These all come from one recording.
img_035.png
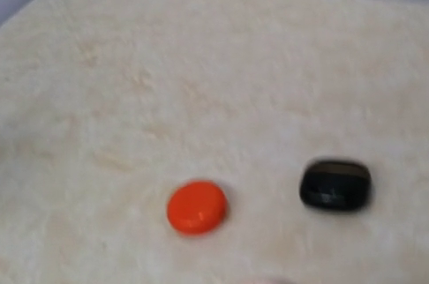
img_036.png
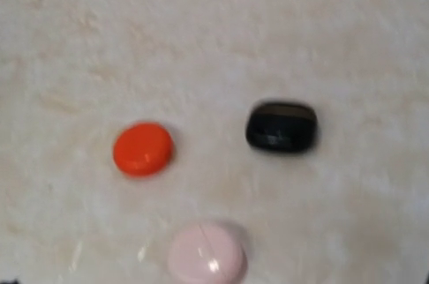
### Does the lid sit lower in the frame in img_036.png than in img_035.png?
no

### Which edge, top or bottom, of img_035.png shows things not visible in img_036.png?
top

